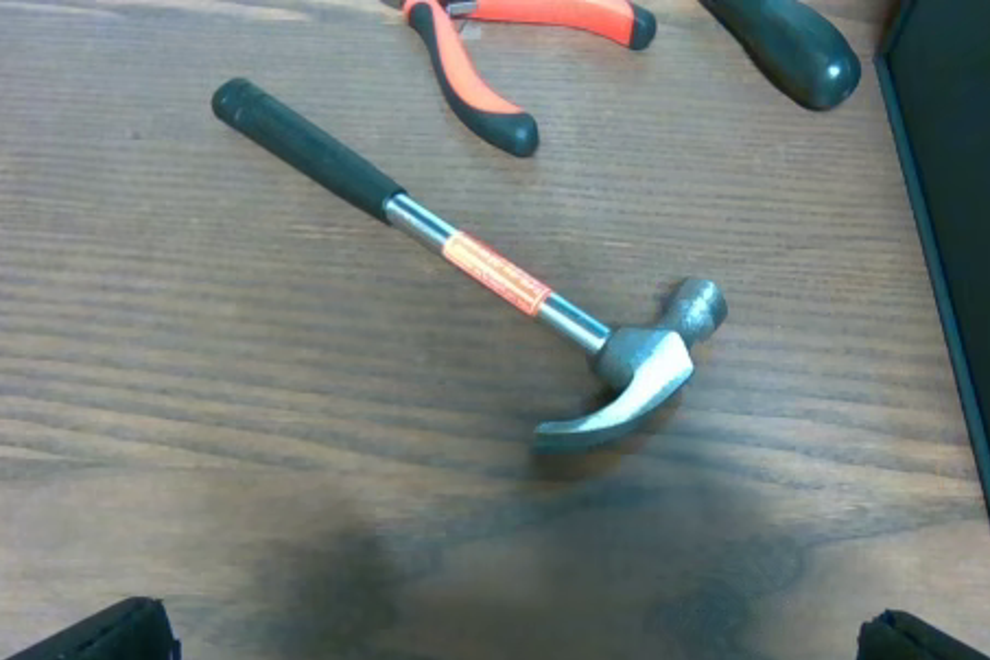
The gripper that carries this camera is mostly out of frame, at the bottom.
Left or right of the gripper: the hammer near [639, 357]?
right

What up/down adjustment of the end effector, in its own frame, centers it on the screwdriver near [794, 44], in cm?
up: 7.4 centimetres

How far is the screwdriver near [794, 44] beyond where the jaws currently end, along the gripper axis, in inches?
7.8 inches

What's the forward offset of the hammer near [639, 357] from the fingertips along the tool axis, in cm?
9.8 centimetres

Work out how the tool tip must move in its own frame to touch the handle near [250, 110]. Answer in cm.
left: 8.9 centimetres, up: 5.4 centimetres, forward: 18.0 centimetres

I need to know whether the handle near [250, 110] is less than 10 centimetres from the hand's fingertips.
no

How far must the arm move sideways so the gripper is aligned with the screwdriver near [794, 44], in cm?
right: 9.3 centimetres

